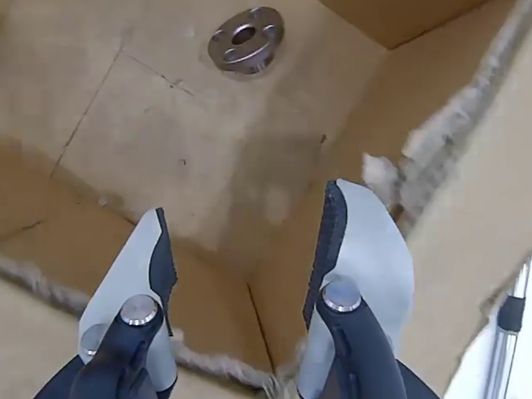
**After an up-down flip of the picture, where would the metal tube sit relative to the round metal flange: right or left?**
Right.

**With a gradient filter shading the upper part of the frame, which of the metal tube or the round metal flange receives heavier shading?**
The round metal flange.

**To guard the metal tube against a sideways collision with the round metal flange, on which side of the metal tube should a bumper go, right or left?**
Left.

